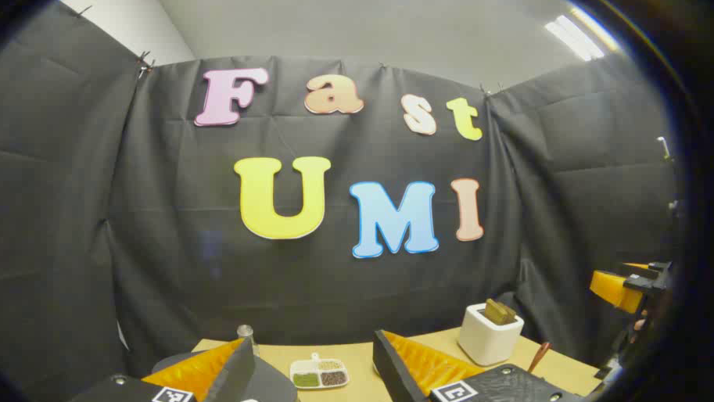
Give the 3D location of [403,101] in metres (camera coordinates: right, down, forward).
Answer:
(0.242, -0.548, 1.119)

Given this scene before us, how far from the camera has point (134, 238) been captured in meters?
0.662

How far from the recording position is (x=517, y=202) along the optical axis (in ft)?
3.986

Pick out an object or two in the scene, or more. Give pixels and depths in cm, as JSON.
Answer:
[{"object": "small sectioned dish", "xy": [319, 374], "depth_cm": 57.9}]

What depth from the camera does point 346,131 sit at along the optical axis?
101.7cm

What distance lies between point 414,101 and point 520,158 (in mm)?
714

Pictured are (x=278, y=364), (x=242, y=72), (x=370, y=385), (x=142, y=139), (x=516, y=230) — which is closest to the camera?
(x=370, y=385)

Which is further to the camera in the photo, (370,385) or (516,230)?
(516,230)

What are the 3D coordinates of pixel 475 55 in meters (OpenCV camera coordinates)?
(1.288, -1.661, 1.891)

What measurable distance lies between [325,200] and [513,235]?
1.054 metres

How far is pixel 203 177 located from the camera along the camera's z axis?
829 millimetres

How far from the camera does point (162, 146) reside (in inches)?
30.68

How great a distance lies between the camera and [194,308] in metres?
0.738

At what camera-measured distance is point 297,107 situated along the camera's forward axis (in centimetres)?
97.6

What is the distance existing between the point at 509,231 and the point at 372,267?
822 mm

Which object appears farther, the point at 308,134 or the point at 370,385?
the point at 308,134

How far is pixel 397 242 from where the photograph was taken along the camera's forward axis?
3.299 feet

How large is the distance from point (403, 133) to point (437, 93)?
40.5cm
